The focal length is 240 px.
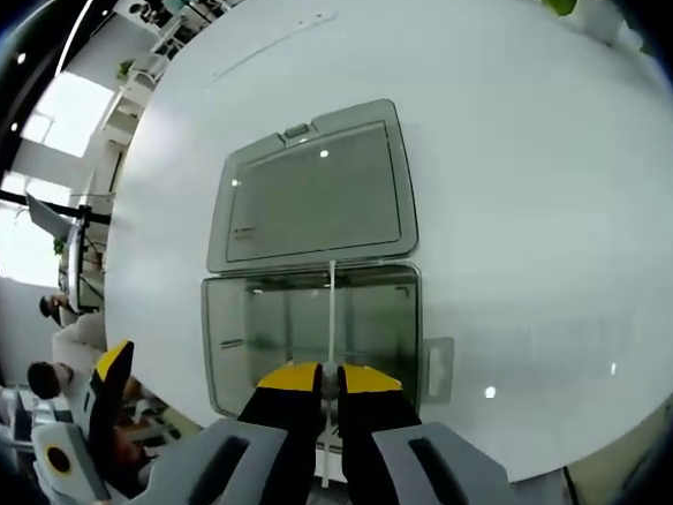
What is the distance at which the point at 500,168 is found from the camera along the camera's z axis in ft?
0.462

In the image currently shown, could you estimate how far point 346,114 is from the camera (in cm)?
16.3

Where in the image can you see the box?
(217, 330)

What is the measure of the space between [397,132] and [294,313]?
0.506ft

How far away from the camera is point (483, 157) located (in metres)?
0.147

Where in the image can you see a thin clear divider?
(332, 308)

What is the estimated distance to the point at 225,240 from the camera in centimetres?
19.4

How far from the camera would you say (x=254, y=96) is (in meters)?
0.264

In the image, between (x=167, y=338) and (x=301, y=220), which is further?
(x=167, y=338)

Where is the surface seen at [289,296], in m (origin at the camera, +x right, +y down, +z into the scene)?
(-0.038, 0.036, 0.193)

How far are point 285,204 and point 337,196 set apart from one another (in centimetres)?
4.2

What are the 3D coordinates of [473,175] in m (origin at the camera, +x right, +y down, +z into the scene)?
(0.098, -0.055, 0.150)

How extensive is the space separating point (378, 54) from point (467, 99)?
0.114 metres

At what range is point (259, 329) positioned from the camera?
0.201 metres

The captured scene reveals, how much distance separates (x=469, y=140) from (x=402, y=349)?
16.2cm

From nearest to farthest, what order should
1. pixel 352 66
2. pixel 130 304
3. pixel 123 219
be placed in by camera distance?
pixel 352 66, pixel 130 304, pixel 123 219

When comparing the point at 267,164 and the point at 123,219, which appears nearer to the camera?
the point at 267,164

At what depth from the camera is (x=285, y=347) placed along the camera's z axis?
188 mm

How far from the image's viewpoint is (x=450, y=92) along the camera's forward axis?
0.531 feet
